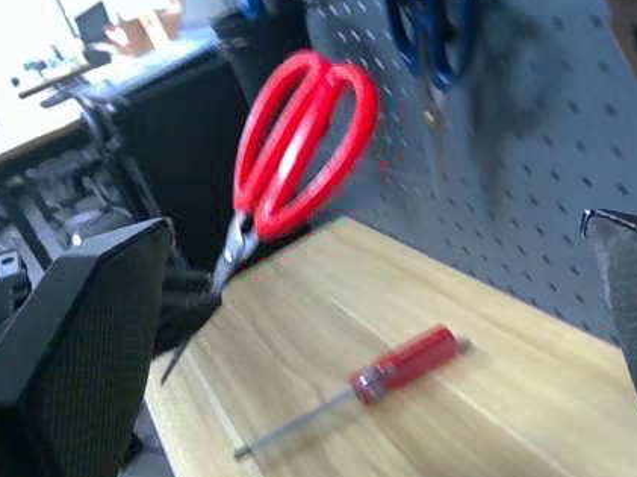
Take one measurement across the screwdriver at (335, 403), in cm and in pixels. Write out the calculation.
Real size ≈ 17.9 cm
Edges: (238, 460), (453, 336)
Size in pixels = √((453 - 238)² + (460 - 336)²) = 248 px
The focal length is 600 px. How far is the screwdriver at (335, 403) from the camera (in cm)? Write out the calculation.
Distance = focal length · real size / size in pixels = 600 · 17.9 / 248 = 43.3 cm
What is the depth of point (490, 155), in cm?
41.4
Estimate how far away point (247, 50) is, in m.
0.46
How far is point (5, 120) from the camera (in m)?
1.42
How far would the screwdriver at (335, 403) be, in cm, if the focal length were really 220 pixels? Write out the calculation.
Distance = focal length · real size / size in pixels = 220 · 17.9 / 248 = 15.9 cm
